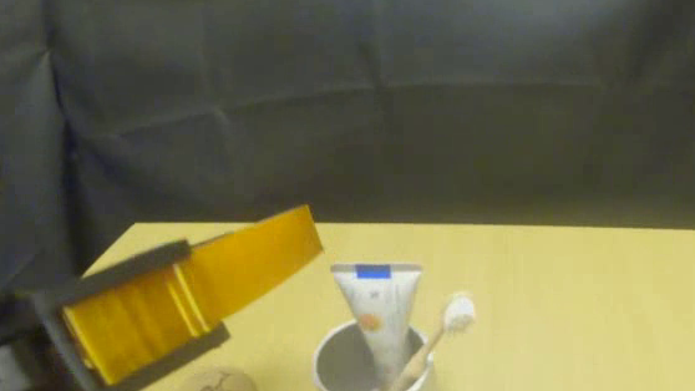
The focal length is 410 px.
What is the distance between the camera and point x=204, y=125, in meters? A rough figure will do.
About 0.74 meters from the camera.
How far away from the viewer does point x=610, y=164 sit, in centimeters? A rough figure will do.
It's 51 centimeters away.
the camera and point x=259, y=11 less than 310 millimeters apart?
Nope
